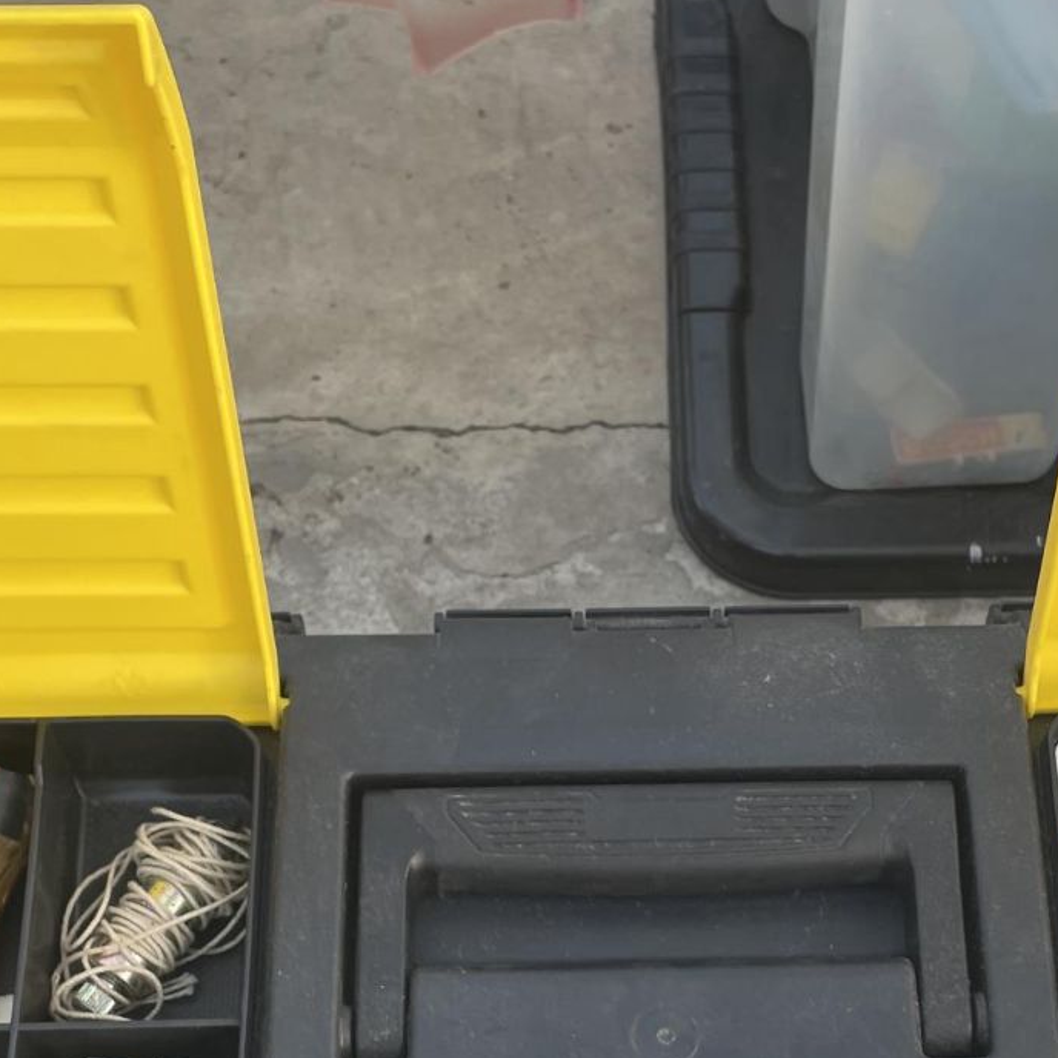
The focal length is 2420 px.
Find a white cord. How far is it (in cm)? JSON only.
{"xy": [153, 920], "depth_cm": 69.1}
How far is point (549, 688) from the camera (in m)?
0.686
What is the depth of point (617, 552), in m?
0.959
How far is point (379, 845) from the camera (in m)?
0.669
